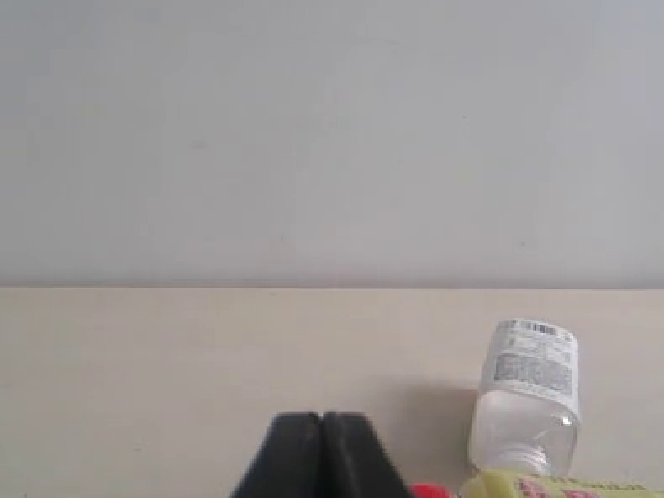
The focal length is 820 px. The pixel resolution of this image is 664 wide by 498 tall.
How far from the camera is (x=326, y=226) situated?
29.34 inches

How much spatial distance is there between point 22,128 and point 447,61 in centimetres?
35.1

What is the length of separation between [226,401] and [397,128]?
29.7cm

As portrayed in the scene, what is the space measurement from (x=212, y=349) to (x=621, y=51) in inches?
17.72

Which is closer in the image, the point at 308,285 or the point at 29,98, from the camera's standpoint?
the point at 29,98

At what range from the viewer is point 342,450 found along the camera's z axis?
0.335 ft

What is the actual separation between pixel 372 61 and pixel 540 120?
0.175 m

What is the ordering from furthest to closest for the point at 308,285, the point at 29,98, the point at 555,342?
the point at 308,285
the point at 29,98
the point at 555,342

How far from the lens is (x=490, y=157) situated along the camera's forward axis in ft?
2.497

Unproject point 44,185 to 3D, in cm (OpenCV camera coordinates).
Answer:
(-23.0, -5.0, 66.0)

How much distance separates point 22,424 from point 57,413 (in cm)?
2.3

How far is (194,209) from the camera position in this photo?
2.306 ft

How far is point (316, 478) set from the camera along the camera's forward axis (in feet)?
0.314

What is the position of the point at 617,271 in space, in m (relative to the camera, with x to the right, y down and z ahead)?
(0.295, 0.023, 0.862)

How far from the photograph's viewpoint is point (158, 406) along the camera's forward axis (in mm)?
537

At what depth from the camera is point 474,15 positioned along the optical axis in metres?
0.697

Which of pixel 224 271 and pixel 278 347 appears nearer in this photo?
pixel 278 347

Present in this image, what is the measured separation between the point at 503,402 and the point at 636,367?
0.244 m

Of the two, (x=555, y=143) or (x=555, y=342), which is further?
(x=555, y=143)

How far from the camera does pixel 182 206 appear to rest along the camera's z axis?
2.294ft

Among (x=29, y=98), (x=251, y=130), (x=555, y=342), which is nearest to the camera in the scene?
(x=555, y=342)

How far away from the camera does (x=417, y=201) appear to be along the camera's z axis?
0.761 metres

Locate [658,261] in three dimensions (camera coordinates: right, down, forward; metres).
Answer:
(0.339, 0.013, 0.871)
